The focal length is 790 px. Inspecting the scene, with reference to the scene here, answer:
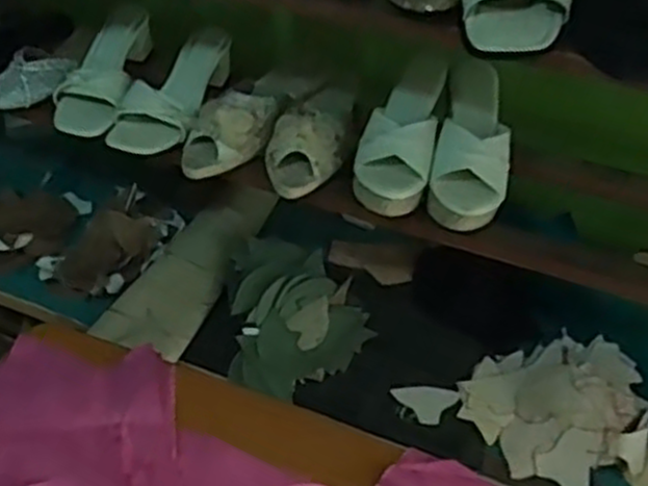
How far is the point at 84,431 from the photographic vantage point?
839 millimetres

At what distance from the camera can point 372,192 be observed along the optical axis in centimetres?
90.2

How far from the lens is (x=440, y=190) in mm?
912

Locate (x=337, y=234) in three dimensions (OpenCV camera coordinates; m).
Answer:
(0.016, -0.010, 1.250)

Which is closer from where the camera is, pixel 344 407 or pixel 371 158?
pixel 371 158

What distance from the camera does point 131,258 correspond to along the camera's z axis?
113.4cm

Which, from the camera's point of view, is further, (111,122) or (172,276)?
(172,276)

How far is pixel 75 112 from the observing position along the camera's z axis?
3.275ft

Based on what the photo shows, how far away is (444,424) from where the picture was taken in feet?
3.355

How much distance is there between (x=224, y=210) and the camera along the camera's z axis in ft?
3.786

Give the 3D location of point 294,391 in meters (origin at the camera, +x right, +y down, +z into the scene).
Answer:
(-0.039, 0.193, 1.022)

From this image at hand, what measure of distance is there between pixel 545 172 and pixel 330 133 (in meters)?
0.296

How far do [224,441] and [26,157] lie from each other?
0.676 meters

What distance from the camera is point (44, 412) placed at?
0.847m

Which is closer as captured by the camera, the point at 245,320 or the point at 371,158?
the point at 371,158

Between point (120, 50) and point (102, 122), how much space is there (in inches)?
4.62

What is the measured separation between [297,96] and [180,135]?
0.168 metres

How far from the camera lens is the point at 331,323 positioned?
1.089 meters

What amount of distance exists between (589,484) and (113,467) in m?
0.562

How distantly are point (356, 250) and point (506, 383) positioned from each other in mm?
322

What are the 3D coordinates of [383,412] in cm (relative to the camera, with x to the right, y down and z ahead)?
(7.3, 21.8, 102.5)
